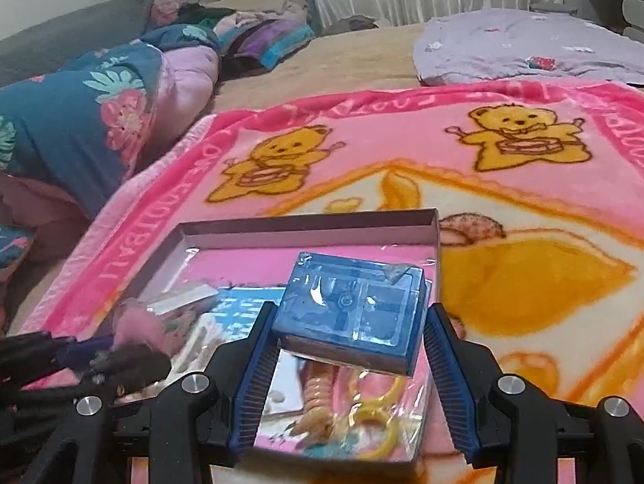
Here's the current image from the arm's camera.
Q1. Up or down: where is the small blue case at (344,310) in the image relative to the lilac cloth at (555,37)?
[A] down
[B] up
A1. A

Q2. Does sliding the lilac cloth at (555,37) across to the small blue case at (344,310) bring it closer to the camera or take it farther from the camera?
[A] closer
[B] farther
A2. A

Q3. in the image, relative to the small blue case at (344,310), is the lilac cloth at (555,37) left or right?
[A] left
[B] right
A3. B

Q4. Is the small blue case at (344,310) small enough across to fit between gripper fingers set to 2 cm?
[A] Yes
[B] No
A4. B

